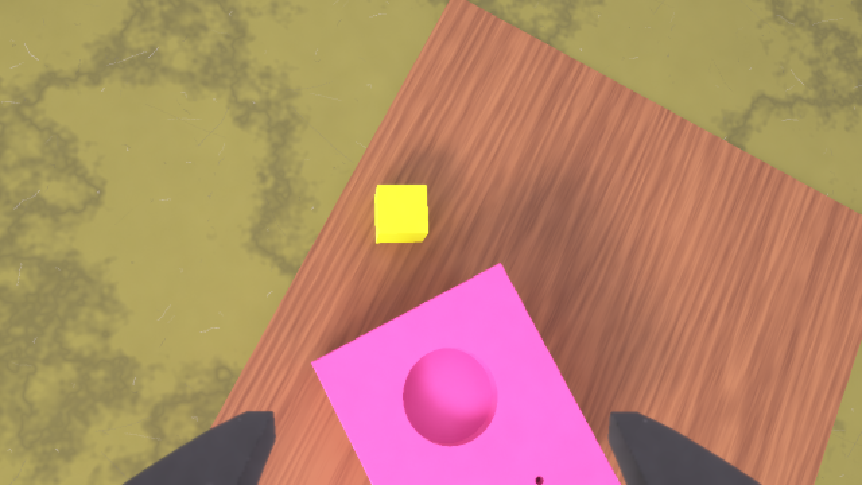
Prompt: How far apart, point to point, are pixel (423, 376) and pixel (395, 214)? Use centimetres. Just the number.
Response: 10

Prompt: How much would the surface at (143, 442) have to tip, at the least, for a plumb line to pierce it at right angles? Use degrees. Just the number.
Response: 0

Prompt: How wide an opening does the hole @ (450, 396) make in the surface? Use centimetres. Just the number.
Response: 5

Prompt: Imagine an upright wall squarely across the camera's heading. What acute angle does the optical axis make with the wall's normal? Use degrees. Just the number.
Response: 77

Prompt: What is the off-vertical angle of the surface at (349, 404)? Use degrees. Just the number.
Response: 90

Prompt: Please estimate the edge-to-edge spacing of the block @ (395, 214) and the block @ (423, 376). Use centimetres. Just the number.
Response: 4

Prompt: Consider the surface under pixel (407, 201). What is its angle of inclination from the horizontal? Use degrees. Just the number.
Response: 0

